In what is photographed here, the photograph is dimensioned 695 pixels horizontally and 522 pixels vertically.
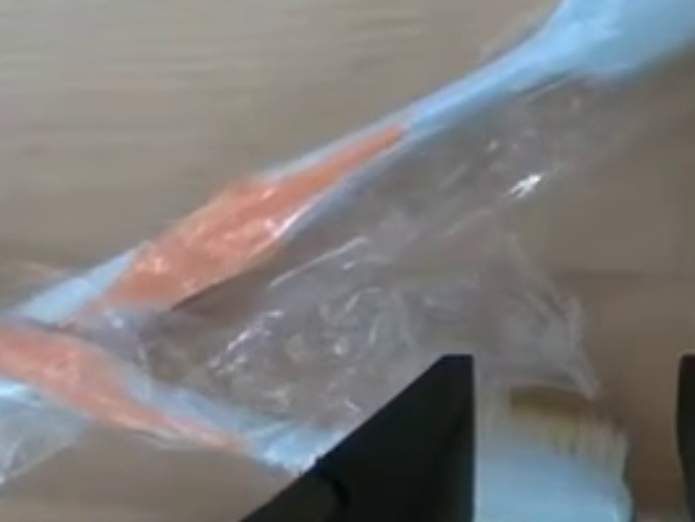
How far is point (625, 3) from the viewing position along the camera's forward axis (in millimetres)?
102

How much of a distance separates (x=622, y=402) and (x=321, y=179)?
0.06 metres

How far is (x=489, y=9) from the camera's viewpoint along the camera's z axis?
0.11 meters

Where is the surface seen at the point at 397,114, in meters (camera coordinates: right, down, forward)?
(0.007, -0.021, 0.121)

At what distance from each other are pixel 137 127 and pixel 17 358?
0.05m

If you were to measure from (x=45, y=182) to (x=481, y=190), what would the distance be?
7.5cm

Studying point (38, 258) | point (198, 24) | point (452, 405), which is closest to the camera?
point (452, 405)

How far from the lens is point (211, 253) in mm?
139

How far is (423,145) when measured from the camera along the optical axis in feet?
0.39

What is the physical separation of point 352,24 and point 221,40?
2.1 cm

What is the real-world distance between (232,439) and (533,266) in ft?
0.20

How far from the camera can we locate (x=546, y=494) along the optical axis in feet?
0.39

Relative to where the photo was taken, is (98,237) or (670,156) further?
(98,237)

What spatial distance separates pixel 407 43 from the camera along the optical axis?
119 millimetres

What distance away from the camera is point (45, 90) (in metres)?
0.15

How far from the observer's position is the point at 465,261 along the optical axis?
0.402ft

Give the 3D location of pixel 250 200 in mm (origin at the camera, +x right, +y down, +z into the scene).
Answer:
(-14, -9, 134)

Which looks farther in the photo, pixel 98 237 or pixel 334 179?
pixel 98 237

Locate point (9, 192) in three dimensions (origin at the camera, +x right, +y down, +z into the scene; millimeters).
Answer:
(-56, -12, 156)

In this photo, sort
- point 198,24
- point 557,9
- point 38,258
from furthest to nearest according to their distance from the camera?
1. point 38,258
2. point 198,24
3. point 557,9

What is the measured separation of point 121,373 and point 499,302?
0.221 ft

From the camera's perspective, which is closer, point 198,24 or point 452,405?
point 452,405

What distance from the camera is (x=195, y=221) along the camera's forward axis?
140mm
